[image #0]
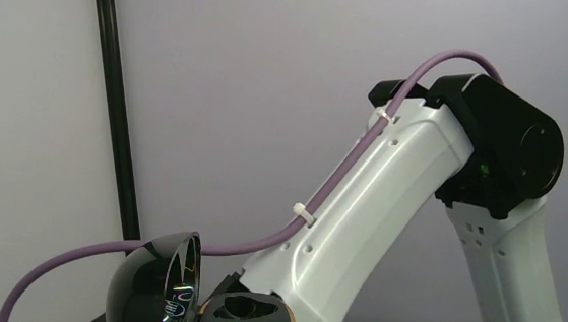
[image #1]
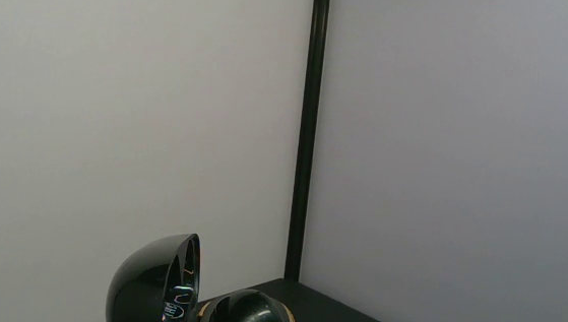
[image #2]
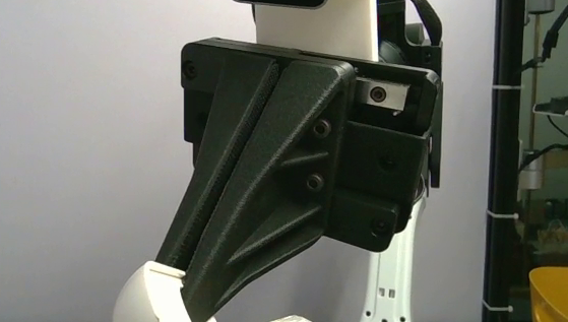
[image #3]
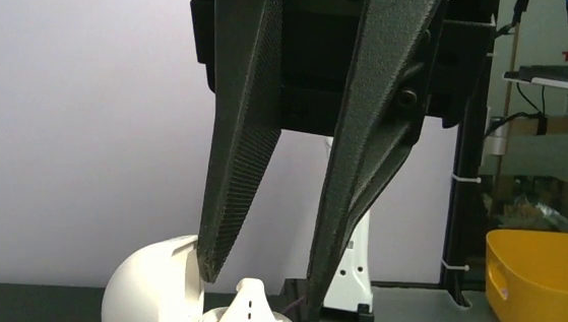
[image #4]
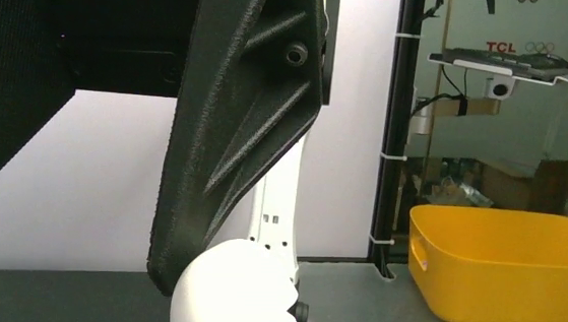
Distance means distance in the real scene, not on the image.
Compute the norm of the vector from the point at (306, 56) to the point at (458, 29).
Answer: Around 271.7 centimetres.
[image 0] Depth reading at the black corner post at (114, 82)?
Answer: That's 94.2 centimetres.
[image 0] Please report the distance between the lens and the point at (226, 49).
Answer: Close to 86.2 centimetres.
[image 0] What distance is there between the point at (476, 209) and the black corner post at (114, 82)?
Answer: Roughly 80.9 centimetres.
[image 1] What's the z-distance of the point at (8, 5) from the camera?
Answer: 58.6 centimetres or so.
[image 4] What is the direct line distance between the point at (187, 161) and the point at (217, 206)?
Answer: About 2.0 centimetres, straight-line.
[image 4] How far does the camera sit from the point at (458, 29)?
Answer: The depth is 255.9 centimetres.
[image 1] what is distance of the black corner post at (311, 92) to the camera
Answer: Its depth is about 110.3 centimetres.
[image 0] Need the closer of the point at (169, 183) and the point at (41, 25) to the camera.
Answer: Pretty sure it's the point at (41, 25).
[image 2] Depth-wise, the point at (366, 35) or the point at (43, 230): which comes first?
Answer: The point at (366, 35) is nearer the lens.
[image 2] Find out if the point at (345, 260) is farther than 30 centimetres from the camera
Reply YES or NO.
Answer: YES.
